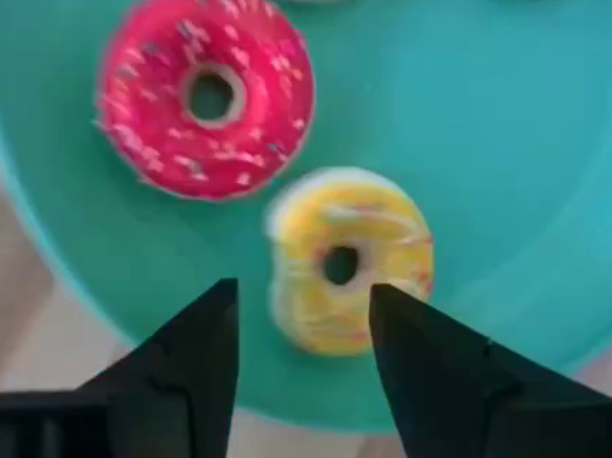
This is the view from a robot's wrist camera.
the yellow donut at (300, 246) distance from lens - 4.9 inches
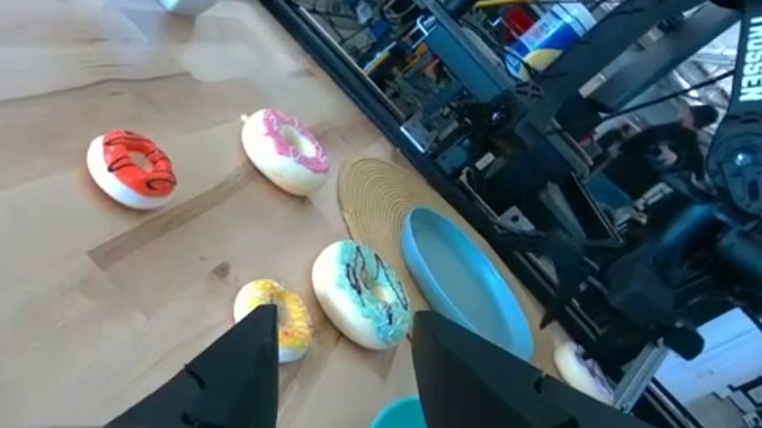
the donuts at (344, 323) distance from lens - 13.2 inches
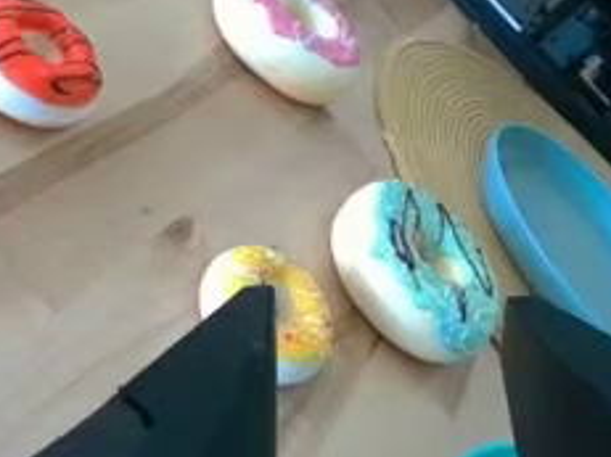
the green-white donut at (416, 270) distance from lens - 13.7 inches
